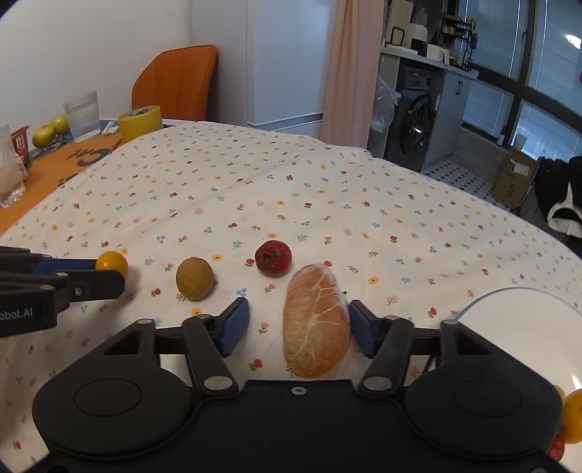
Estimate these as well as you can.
Where the dark red fruit located at (x=273, y=255) is the reference, is the white plate located at (x=524, y=317) right or left of it in the photo? -> right
Suppose the yellow tape roll doesn't move. Would the small yellow fruit located at (x=195, y=276) have to travel farther from the camera or closer to the camera to reach it? -> farther
Is the yellow tape roll at a larger or smaller distance from the camera than the white plate located at (x=524, y=317)? Say farther or closer. -> farther
To put the small yellow fruit located at (x=195, y=276) where the white plate located at (x=524, y=317) is, should it go right or left in the photo? -> right
For the yellow tape roll, the stationary target, which direction must the white plate located at (x=524, y=317) be moved horizontally in the image? -> left
